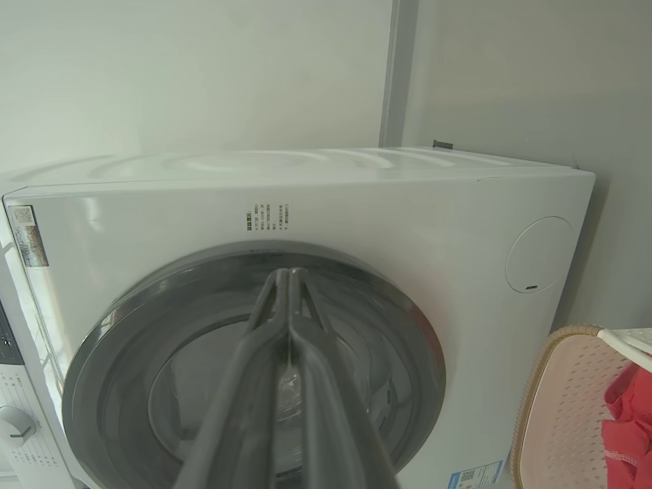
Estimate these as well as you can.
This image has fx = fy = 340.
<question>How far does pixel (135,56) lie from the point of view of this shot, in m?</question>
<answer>~0.769 m</answer>
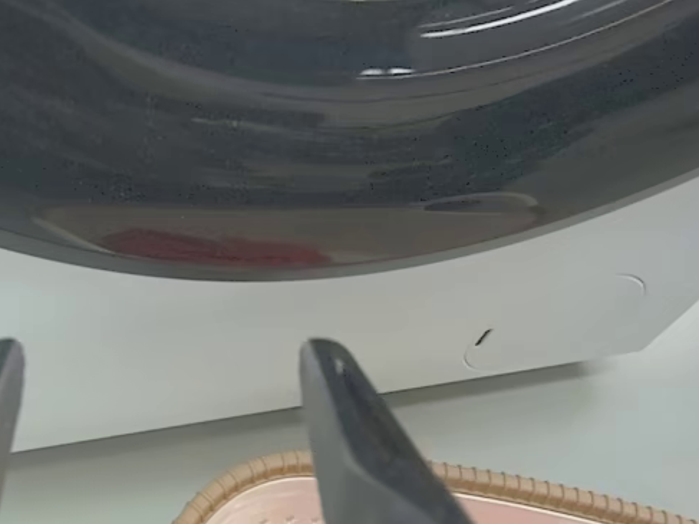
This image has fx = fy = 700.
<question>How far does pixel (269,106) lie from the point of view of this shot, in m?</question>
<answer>~0.216 m</answer>
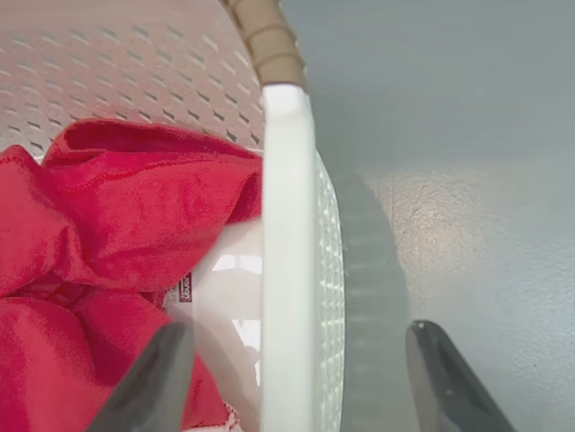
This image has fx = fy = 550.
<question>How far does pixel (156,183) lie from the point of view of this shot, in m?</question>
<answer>~0.217 m</answer>
